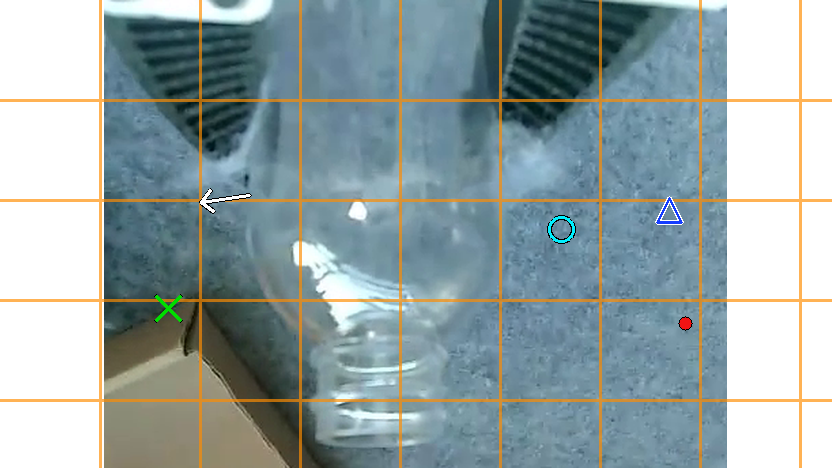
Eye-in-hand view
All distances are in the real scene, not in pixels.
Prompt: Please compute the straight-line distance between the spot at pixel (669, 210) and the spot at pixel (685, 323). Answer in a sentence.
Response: A string stretched from the spot at pixel (669, 210) to the spot at pixel (685, 323) would measure 62 millimetres.

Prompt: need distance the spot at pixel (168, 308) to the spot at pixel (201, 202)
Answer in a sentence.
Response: The distance of the spot at pixel (168, 308) from the spot at pixel (201, 202) is about 47 millimetres.

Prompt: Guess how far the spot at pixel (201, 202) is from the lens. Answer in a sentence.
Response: The spot at pixel (201, 202) lies at roughly 234 millimetres from the camera.

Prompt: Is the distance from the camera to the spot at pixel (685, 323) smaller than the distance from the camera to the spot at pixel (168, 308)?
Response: no

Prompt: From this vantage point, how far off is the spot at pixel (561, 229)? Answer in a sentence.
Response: The distance between the camera and the spot at pixel (561, 229) comes out to 274 millimetres.

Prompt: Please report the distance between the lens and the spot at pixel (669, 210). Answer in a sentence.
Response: The spot at pixel (669, 210) appears at a camera distance of 286 millimetres.

